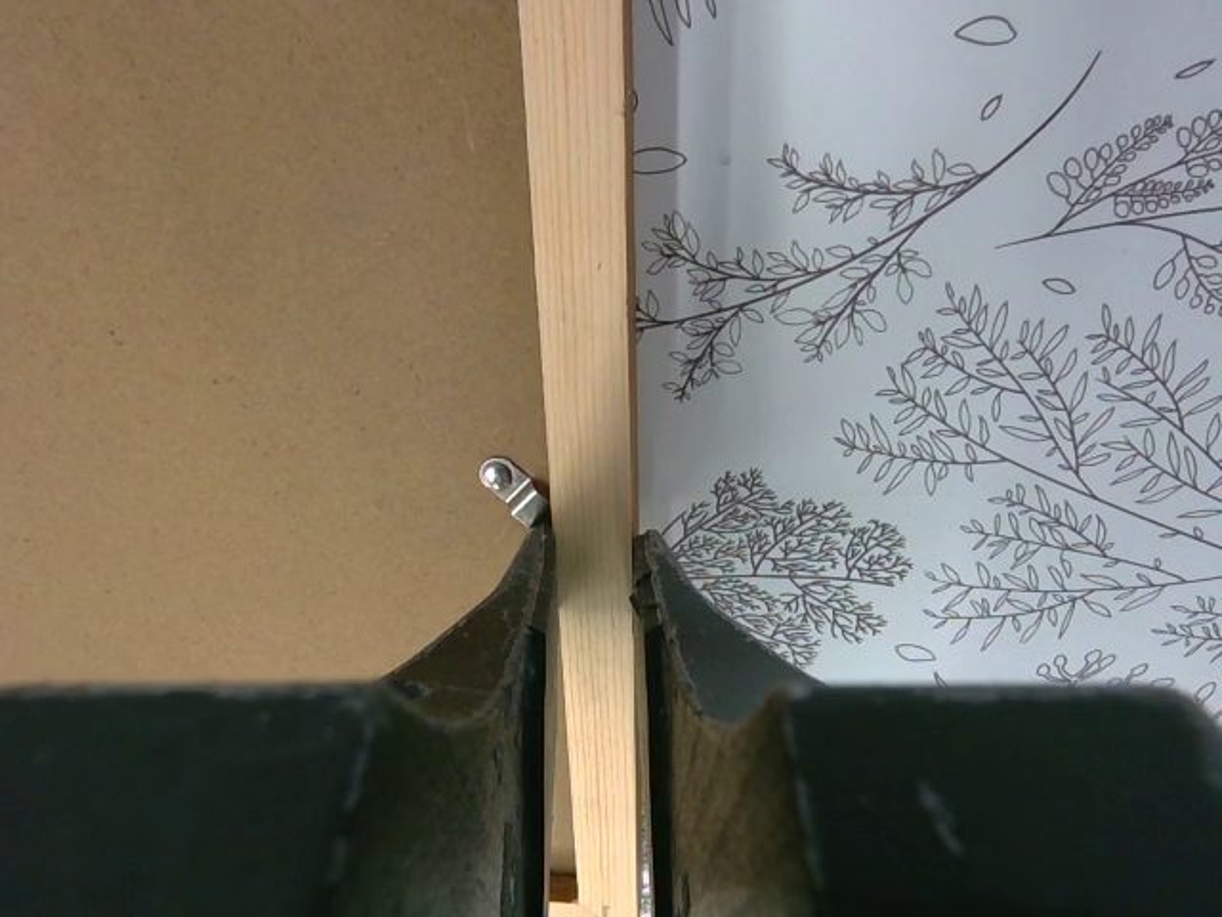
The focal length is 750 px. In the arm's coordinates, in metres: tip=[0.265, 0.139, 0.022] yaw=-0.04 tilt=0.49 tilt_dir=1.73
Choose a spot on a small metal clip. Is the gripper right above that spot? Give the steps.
Small metal clip: at (503, 476)
Going straight down, the gripper lands at: (597, 549)
Offset right in the picture ≈ -0.020 m
Offset up in the picture ≈ 0.013 m
Picture right, in the arm's axes = (cos(yaw), sin(yaw)) = (cos(-0.04), sin(-0.04)) = (0.999, -0.040)
Picture up, in the arm's axes = (-sin(yaw), cos(yaw)) = (0.040, 0.999)
Move = offset right × picture right + offset up × picture up = -0.020 × (0.999, -0.040) + 0.013 × (0.040, 0.999) = (-0.019, 0.014) m
Goal = tip + move = (0.265, 0.139) + (-0.019, 0.014) = (0.246, 0.153) m
Length of the move = √((-0.019)² + 0.014²) = 0.024 m
Lined up (within 0.02 m)? 0.024 ≥ 0.02, so no
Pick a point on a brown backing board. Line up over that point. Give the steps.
Brown backing board: at (270, 333)
Going straight down, the gripper lands at: (597, 549)
Offset right in the picture ≈ -0.063 m
Offset up in the picture ≈ 0.042 m
Picture right, in the arm's axes = (cos(yaw), sin(yaw)) = (cos(-0.04), sin(-0.04)) = (0.999, -0.040)
Picture up, in the arm's axes = (-sin(yaw), cos(yaw)) = (0.040, 0.999)
Move = offset right × picture right + offset up × picture up = -0.063 × (0.999, -0.040) + 0.042 × (0.040, 0.999) = (-0.061, 0.044) m
Goal = tip + move = (0.265, 0.139) + (-0.061, 0.044) = (0.204, 0.183) m
Length of the move = √((-0.061)² + 0.044²) = 0.075 m
Lined up before moving (within 0.02 m)? 0.075 ≥ 0.02, so no
